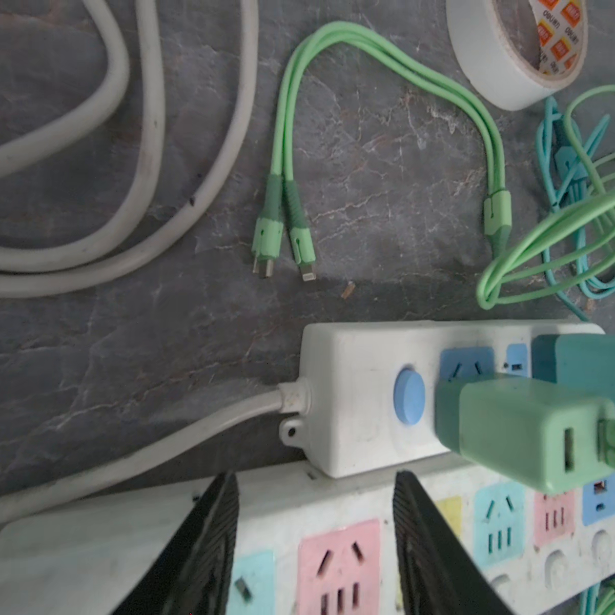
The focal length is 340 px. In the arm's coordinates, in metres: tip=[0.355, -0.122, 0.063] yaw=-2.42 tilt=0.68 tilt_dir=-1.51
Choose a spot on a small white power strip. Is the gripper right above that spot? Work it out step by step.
Small white power strip: pixel (352, 434)
Where the gripper would land: (257, 438)
Offset right in the picture ≈ 0.026 m
Offset up in the picture ≈ 0.005 m
Picture right, in the arm's axes = (cos(yaw), sin(yaw)) = (cos(-2.42), sin(-2.42)) = (-0.751, -0.661)
Picture up, in the arm's axes = (-sin(yaw), cos(yaw)) = (0.661, -0.751)
Move = offset right * picture right + offset up * picture up = 0.026 * (-0.751, -0.661) + 0.005 * (0.661, -0.751) = (-0.016, -0.021) m
New position = tip + move = (0.355, -0.122) + (-0.016, -0.021) = (0.339, -0.143) m
Length of the move = sqrt((-0.016)^2 + (-0.021)^2) = 0.026 m
Lined up (within 0.02 m)? 0.026 >= 0.02, so no
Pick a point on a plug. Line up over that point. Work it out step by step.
Plug: pixel (267, 240)
Where the gripper would land: (257, 438)
Offset right in the picture ≈ -0.003 m
Offset up in the picture ≈ 0.072 m
Picture right, in the arm's axes = (cos(yaw), sin(yaw)) = (cos(-2.42), sin(-2.42)) = (-0.751, -0.661)
Picture up, in the arm's axes = (-sin(yaw), cos(yaw)) = (0.661, -0.751)
Move = offset right * picture right + offset up * picture up = -0.003 * (-0.751, -0.661) + 0.072 * (0.661, -0.751) = (0.050, -0.052) m
New position = tip + move = (0.355, -0.122) + (0.050, -0.052) = (0.405, -0.174) m
Length of the move = sqrt(0.050^2 + (-0.052)^2) = 0.072 m
Lined up to begin with (within 0.02 m)? 0.072 >= 0.02, so no
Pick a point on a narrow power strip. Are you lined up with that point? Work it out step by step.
Narrow power strip: pixel (65, 560)
Where the gripper would land: (257, 438)
Offset right in the picture ≈ -0.059 m
Offset up in the picture ≈ -0.012 m
Picture right, in the arm's axes = (cos(yaw), sin(yaw)) = (cos(-2.42), sin(-2.42)) = (-0.751, -0.661)
Picture up, in the arm's axes = (-sin(yaw), cos(yaw)) = (0.661, -0.751)
Move = offset right * picture right + offset up * picture up = -0.059 * (-0.751, -0.661) + (-0.012) * (0.661, -0.751) = (0.036, 0.048) m
New position = tip + move = (0.355, -0.122) + (0.036, 0.048) = (0.391, -0.074) m
Length of the move = sqrt(0.036^2 + 0.048^2) = 0.060 m
Lined up (within 0.02 m)? 0.060 >= 0.02, so no
